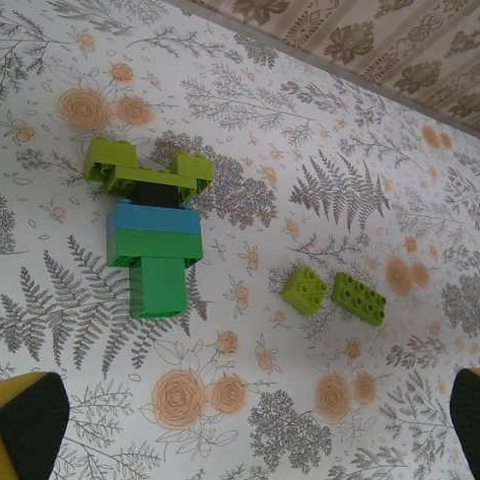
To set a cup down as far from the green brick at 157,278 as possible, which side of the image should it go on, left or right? Right.
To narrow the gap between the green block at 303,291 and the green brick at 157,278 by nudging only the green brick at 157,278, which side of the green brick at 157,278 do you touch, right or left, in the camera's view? Left.
